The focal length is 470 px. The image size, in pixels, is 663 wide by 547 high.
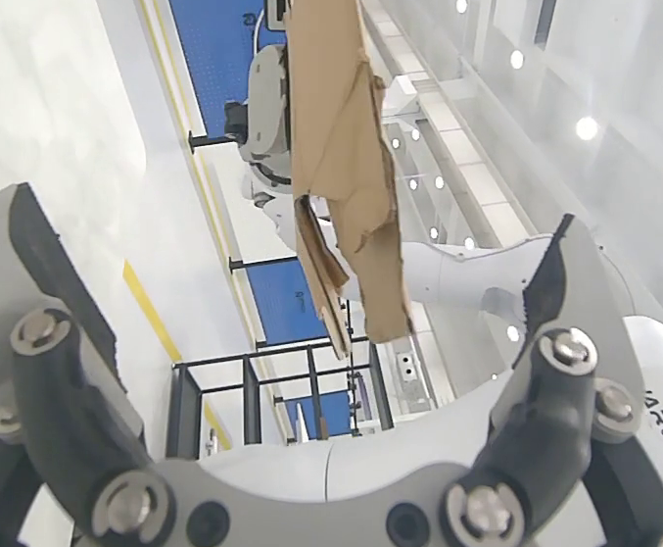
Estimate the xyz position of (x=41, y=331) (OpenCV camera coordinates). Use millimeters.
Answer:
(-49, 10, 79)

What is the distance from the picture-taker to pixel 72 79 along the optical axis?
0.427m

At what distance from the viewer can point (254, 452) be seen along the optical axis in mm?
599

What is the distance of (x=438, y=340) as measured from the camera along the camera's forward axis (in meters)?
6.018

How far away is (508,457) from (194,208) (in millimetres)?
3468

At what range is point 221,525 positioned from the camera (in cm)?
6.6

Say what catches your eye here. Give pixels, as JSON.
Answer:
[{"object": "carton", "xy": [333, 93]}]

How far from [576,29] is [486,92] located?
4.600 feet

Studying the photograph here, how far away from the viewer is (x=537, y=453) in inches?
2.84

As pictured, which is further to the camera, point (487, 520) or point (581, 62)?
point (581, 62)

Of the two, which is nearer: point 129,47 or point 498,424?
point 498,424

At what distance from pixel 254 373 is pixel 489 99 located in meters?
4.623

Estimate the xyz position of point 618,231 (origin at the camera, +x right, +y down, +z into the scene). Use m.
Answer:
(2.751, -0.392, 4.518)

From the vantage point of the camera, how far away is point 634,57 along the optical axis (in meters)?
3.834

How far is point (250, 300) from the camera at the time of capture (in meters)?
4.631

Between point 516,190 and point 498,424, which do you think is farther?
point 516,190

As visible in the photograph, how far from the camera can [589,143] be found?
4.541 meters

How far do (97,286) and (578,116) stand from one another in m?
5.209
